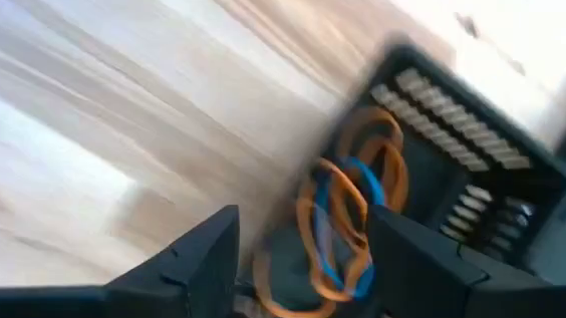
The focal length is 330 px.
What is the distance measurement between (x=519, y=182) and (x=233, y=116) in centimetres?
16.1

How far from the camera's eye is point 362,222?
197mm

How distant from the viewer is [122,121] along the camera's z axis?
0.18 metres

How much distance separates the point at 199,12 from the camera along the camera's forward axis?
6.98 inches

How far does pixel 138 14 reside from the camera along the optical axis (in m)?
0.17

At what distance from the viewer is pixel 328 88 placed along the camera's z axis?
190 mm

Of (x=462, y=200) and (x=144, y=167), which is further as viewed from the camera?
(x=462, y=200)

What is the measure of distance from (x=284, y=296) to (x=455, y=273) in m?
0.15

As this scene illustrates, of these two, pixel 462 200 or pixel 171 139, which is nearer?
pixel 171 139

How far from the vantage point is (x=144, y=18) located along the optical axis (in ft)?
0.57

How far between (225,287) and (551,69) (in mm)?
242

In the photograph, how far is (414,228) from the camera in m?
0.09

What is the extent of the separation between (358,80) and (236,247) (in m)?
0.13

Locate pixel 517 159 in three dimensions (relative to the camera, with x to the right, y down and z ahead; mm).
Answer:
(117, 0, 162)

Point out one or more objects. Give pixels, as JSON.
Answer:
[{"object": "black mesh basket", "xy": [454, 110]}]

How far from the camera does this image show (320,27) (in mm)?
187

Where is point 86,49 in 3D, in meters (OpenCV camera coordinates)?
(-0.105, -0.058, 0.171)

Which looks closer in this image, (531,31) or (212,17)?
(212,17)
